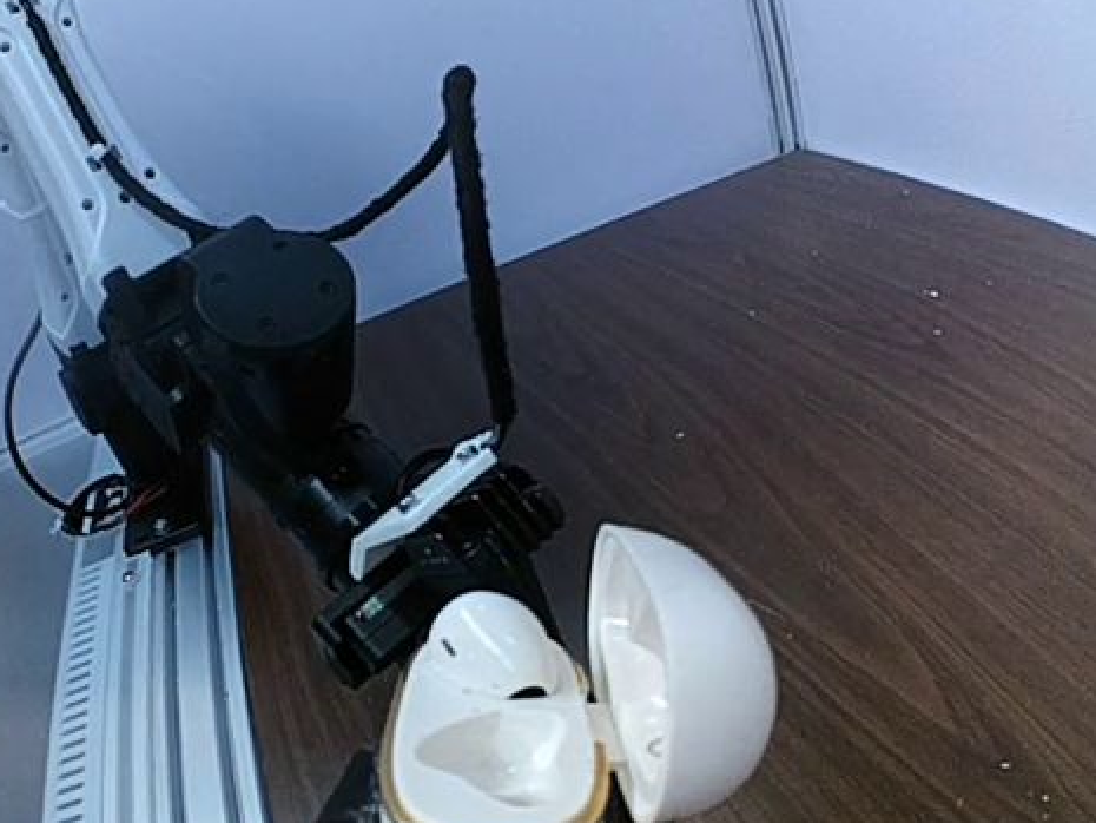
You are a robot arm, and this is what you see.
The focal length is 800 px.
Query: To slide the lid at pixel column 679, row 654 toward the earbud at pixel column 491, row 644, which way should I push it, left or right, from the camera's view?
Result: left
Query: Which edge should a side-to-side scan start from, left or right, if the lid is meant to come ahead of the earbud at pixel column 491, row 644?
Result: right
